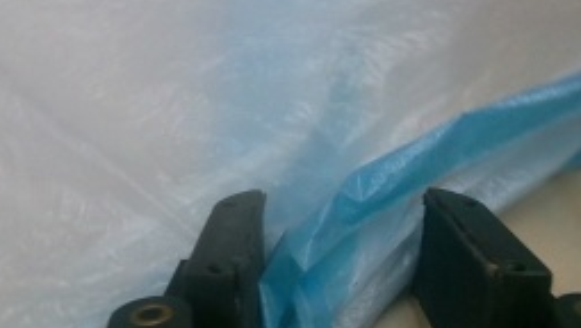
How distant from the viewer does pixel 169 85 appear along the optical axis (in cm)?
14.5

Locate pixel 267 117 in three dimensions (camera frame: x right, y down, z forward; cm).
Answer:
(-0.6, -1.3, 13.8)

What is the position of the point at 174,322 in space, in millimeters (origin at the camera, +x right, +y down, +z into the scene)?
(-15, 21, 65)

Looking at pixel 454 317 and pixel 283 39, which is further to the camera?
pixel 283 39

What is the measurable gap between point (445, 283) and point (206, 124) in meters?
0.080

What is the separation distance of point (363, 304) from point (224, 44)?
0.097 metres

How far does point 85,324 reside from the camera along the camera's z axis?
0.105m

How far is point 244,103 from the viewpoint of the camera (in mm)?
141

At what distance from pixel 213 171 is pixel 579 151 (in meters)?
0.088

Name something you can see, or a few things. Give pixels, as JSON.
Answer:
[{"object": "blue hem", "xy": [545, 115]}]

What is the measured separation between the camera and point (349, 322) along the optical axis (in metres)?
0.088

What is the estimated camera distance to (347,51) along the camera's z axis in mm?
154

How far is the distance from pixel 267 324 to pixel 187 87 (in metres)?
0.081

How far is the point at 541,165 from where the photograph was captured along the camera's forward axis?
10.7 cm

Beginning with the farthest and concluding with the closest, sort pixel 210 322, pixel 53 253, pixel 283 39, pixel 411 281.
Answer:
pixel 283 39
pixel 53 253
pixel 411 281
pixel 210 322

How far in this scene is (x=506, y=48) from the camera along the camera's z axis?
0.508 ft

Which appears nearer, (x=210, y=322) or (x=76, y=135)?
(x=210, y=322)

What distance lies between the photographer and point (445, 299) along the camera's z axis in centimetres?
8.1
